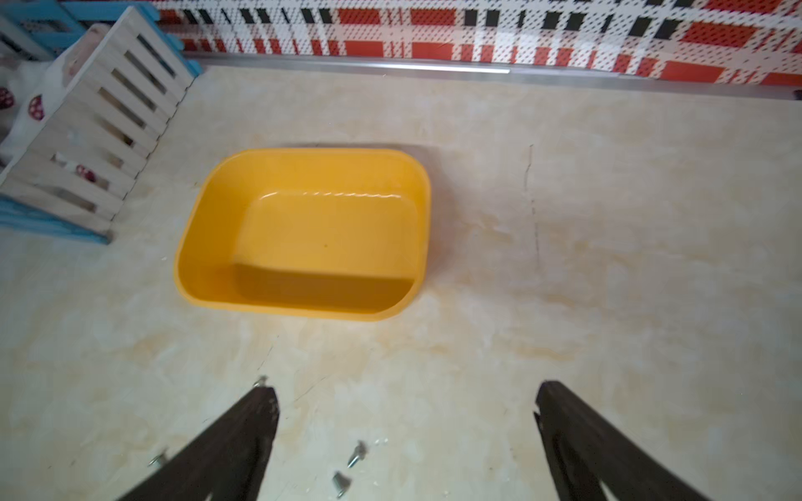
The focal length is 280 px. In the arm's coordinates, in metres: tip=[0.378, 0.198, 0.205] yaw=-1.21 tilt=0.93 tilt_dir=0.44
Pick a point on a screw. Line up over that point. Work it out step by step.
Screw: at (341, 481)
Spot straight below the gripper: (426, 400)
Error right in the image ≈ -0.078 m
Error up in the image ≈ -0.060 m
Image right, in the arm's axes = (cos(yaw), sin(yaw)) = (cos(-1.21), sin(-1.21)) = (0.353, -0.936)
Image up, in the arm's axes = (-sin(yaw), cos(yaw)) = (0.936, 0.353)
Move = error right × image right + error up × image up = -0.078 × (0.353, -0.936) + (-0.060) × (0.936, 0.353) = (-0.084, 0.052) m
New position = tip + move = (0.378, 0.198) + (-0.084, 0.052) = (0.294, 0.250) m
Distance to move = √((-0.084)² + 0.052²) = 0.099 m
Lined up already (within 0.02 m)? 0.099 ≥ 0.02, so no
